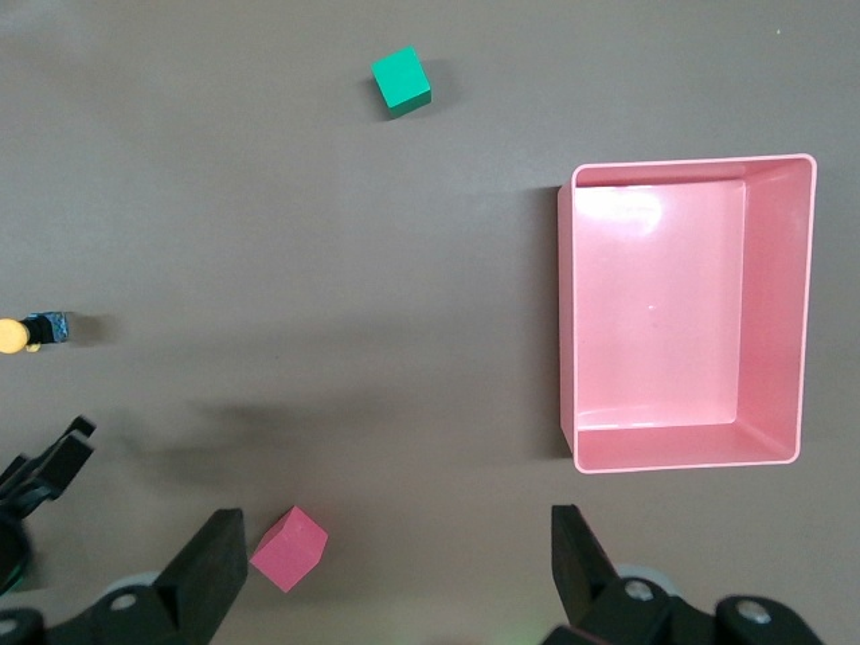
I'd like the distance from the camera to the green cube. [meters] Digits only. 0.551
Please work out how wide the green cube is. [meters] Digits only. 0.048
